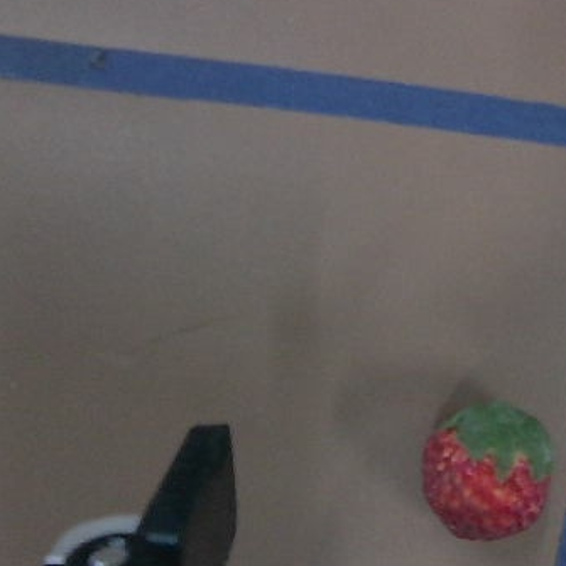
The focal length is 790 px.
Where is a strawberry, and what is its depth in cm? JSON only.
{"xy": [485, 457], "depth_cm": 18.7}
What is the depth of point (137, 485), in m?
0.208
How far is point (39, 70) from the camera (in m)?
0.185
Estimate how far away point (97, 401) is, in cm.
20.2
